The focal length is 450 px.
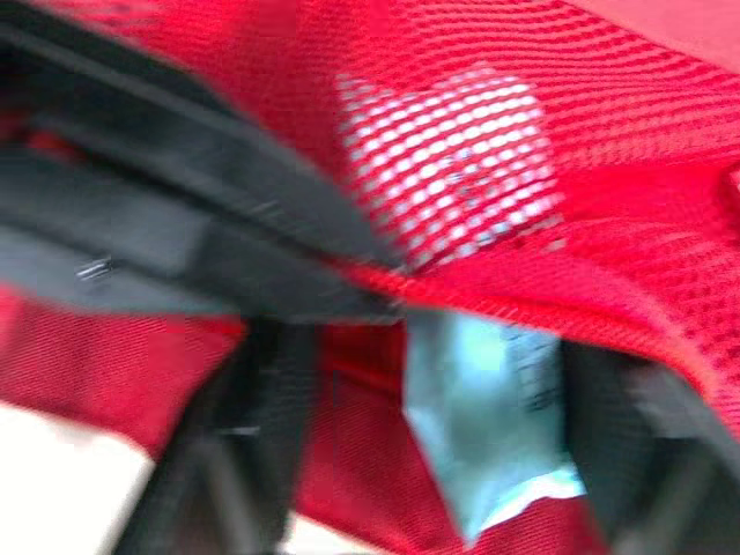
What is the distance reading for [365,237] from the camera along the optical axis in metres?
0.067

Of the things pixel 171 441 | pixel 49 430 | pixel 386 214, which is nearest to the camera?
pixel 171 441

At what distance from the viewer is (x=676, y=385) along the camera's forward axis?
0.062 metres

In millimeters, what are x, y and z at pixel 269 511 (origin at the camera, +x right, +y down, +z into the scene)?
(-15, 34, 65)

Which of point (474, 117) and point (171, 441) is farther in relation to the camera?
point (474, 117)

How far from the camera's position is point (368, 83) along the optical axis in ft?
0.315

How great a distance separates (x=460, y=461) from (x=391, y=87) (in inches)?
2.98

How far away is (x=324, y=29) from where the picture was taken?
100 mm

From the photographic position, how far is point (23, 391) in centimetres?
11.1

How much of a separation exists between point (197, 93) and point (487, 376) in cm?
6.2

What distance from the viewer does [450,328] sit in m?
0.078

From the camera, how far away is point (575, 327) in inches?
2.54

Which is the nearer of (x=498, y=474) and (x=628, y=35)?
(x=498, y=474)

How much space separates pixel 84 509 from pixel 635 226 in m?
0.146

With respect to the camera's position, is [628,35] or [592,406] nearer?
[592,406]

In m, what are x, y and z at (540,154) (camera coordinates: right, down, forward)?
(0.037, -0.027, 0.099)

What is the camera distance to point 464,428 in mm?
79

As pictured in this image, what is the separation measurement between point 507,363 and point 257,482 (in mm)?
44

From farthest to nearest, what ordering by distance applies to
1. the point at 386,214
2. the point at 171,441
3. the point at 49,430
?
the point at 49,430, the point at 386,214, the point at 171,441

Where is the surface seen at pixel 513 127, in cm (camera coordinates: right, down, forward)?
(3.1, -3.3, 9.9)

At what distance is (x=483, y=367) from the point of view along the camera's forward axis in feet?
0.256

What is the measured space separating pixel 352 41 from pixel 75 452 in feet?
0.404

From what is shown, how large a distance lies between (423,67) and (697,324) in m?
0.075
